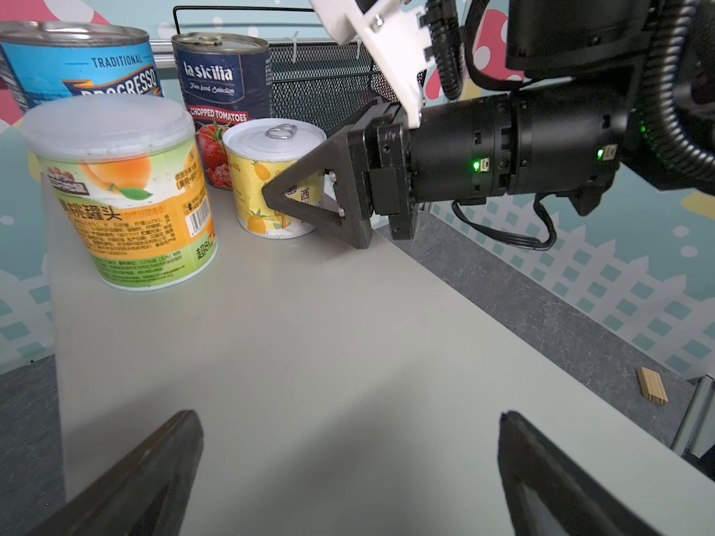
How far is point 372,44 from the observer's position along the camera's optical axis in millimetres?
144

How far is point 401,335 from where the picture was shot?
177 mm

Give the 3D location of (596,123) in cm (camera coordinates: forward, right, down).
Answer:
(14.5, 11.4, -6.4)

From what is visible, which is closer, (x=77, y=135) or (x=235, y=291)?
(x=77, y=135)

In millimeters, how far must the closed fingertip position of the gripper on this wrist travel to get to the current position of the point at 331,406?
49

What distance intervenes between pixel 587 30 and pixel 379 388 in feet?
0.55

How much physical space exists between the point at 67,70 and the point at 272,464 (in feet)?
0.74

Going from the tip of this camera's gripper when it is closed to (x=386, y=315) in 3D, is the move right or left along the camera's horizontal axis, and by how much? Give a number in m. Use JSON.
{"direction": "right", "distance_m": 0.022}

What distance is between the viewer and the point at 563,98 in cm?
14.7

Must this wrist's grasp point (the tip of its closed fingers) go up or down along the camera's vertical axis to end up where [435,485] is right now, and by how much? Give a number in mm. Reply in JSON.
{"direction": "down", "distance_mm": 34}

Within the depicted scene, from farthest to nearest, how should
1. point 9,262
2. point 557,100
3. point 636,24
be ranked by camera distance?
point 9,262, point 557,100, point 636,24

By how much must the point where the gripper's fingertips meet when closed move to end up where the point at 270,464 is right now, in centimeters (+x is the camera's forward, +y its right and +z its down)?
(2.7, -3.1, 2.7)

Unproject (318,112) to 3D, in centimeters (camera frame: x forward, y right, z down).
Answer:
(43.9, -5.9, -21.8)

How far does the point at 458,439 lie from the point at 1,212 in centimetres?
63.6

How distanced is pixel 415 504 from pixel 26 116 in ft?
0.78

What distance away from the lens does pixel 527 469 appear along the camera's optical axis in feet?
0.27

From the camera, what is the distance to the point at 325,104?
0.44 metres

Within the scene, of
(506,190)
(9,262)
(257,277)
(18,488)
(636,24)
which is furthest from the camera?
(9,262)

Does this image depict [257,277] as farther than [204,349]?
Yes

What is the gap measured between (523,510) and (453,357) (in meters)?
0.09

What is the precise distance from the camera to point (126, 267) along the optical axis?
0.556 ft

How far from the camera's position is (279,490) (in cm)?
11.7

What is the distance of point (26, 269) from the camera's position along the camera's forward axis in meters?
0.46

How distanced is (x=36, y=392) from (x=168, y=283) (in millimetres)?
516

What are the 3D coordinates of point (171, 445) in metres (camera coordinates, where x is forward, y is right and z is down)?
(0.080, -0.050, 0.044)

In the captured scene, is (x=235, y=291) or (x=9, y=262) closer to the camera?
(x=235, y=291)

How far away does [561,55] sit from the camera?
130mm
